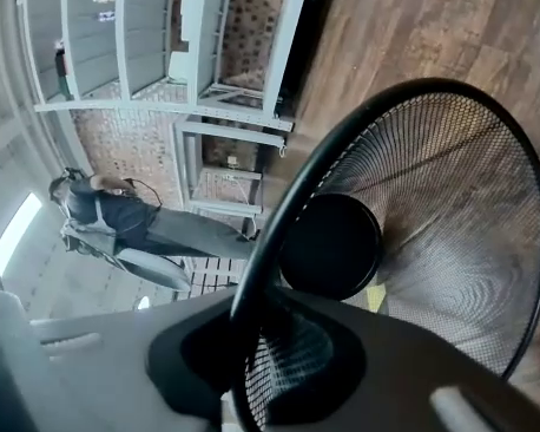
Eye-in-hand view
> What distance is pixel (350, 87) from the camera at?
approximately 38.8 centimeters
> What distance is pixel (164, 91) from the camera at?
approximately 113.1 centimeters
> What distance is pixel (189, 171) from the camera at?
approximately 123.3 centimeters
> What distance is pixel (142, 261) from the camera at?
approximately 74.8 centimeters
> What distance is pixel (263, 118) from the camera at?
approximately 85.5 centimeters
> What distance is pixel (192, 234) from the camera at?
approximately 86.9 centimeters
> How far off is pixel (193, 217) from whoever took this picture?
approximately 90.5 centimeters
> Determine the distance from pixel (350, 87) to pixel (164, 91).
approximately 148.2 centimeters
